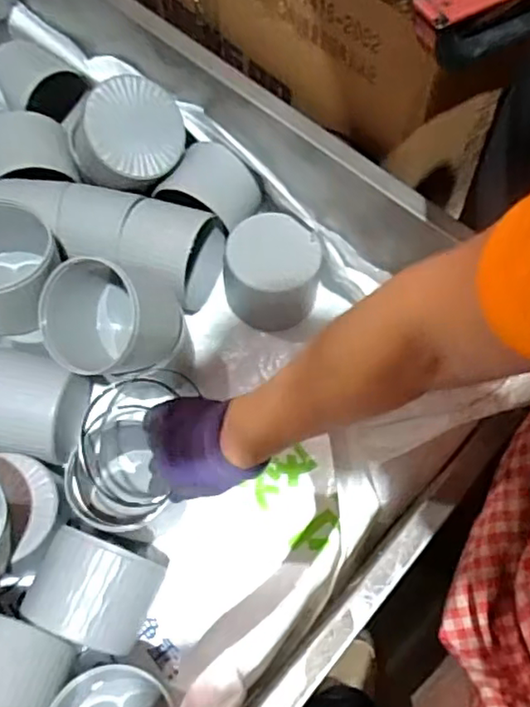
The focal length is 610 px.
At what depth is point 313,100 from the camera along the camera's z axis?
642 millimetres

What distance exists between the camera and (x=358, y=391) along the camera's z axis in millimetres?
369

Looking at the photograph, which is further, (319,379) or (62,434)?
(62,434)

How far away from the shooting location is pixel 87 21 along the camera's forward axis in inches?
29.64

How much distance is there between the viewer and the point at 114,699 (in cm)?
54.4

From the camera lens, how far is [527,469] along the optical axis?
0.408 m

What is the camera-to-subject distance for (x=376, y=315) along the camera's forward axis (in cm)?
34.3

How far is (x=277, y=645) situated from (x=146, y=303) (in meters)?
0.346

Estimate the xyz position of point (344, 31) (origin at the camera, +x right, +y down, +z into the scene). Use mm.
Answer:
(71, -281, 558)

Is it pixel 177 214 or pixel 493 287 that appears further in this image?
pixel 177 214

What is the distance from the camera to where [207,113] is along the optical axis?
2.240 feet

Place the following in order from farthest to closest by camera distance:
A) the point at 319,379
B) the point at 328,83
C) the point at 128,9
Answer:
1. the point at 128,9
2. the point at 328,83
3. the point at 319,379

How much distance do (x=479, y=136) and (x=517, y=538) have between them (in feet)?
1.383

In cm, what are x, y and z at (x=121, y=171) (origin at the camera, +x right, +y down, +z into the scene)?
(-14.6, -18.5, 65.4)

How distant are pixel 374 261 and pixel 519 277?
1.307 ft

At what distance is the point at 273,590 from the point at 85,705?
0.198 metres

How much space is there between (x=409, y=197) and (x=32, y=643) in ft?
1.661

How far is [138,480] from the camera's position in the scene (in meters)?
0.652

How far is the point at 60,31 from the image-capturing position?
0.798 metres

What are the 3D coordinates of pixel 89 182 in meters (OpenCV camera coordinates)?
(-0.196, -0.189, 0.712)

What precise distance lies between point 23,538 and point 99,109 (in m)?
0.419

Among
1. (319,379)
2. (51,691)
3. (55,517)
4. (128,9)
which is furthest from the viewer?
(128,9)
